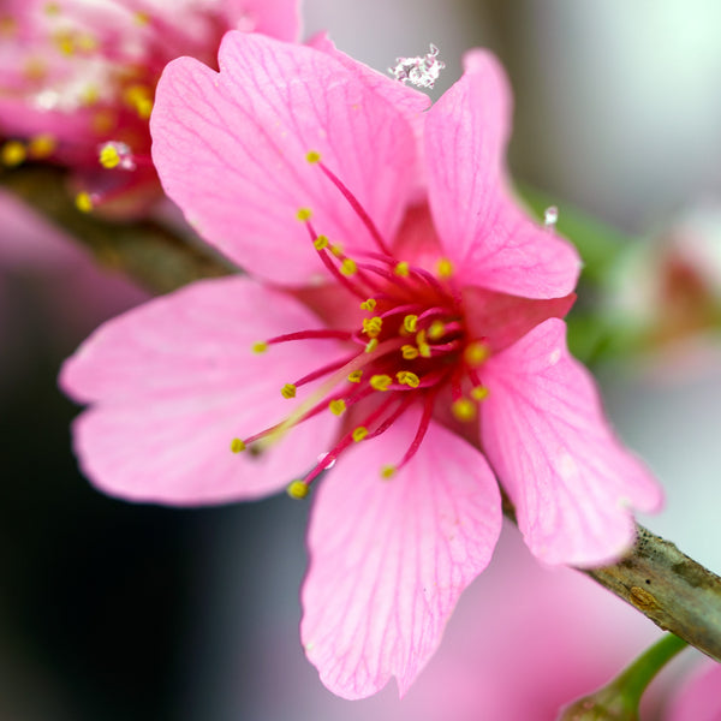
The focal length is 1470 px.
0.017 meters of clearance, enough for the pink flowering cherry at column 359, row 345?
no

What's the as-the-crow-flies distance from the pink petal at column 394, row 555 to the pink flowering cherry at column 359, row 345?
~0.010 meters

